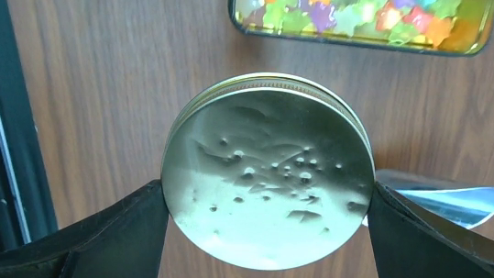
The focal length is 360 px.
Not the length, the width: how wide is the round metal lid @ (268, 164) in cm? Roughly is fine. Say it as you would aloud. Eight centimetres
The round metal lid @ (268, 164) is how far from the camera in cm? Roughly is fine. Say it as you would aloud. Fourteen centimetres
